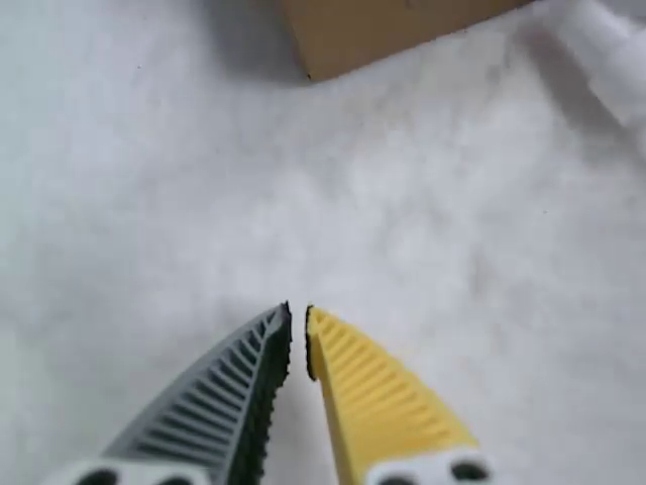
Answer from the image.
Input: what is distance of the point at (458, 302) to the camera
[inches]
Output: About 5.8in.
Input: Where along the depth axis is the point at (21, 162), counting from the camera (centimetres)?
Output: About 19.7cm.
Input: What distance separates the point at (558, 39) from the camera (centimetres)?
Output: About 16.2cm.
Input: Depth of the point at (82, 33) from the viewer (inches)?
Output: About 8.2in.
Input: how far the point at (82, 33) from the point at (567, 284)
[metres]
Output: About 0.226m.
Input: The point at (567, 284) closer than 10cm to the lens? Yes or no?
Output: No.
